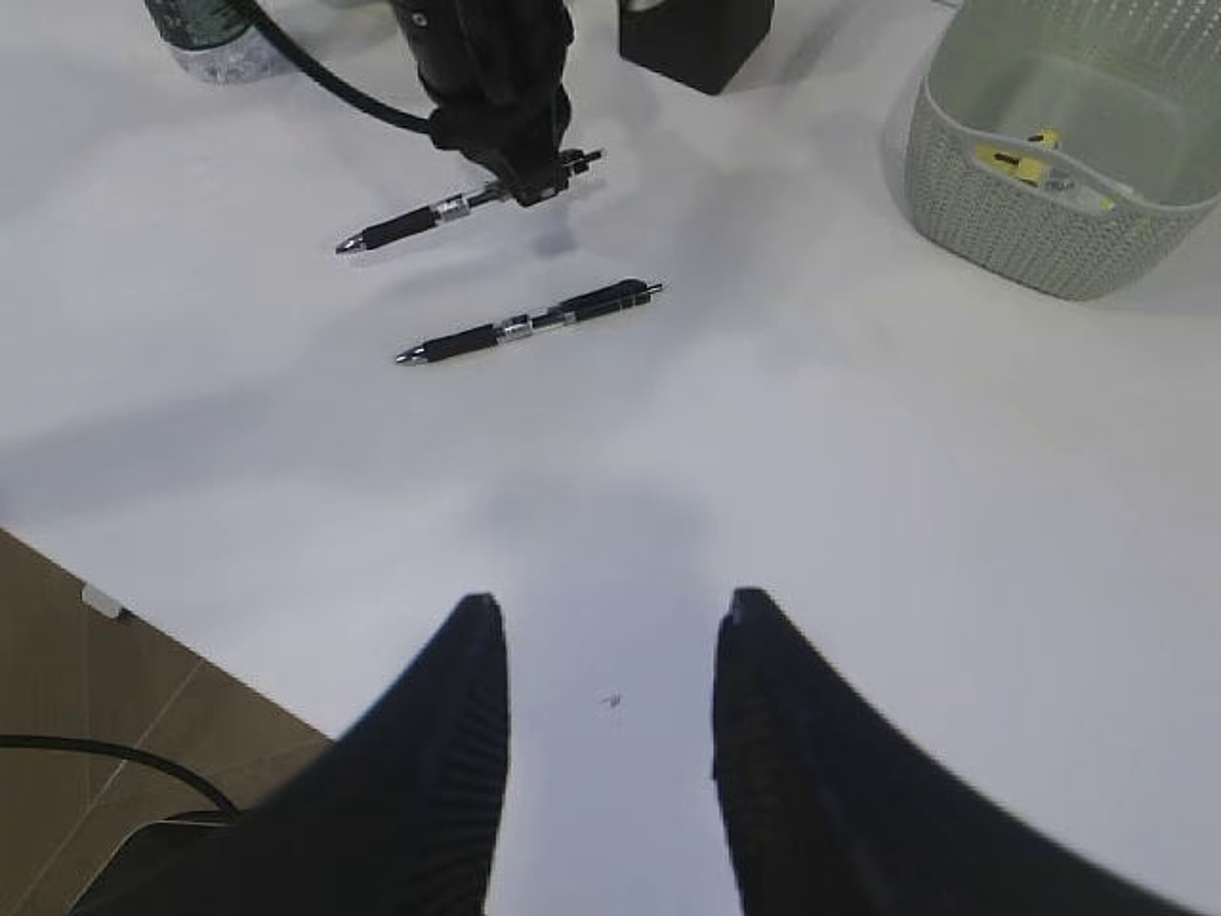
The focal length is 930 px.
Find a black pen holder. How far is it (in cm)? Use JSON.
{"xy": [697, 42], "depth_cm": 55.9}
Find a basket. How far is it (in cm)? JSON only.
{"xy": [1015, 163], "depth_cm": 46.6}
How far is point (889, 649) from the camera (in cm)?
41.5
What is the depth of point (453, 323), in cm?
50.6
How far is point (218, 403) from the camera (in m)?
0.487
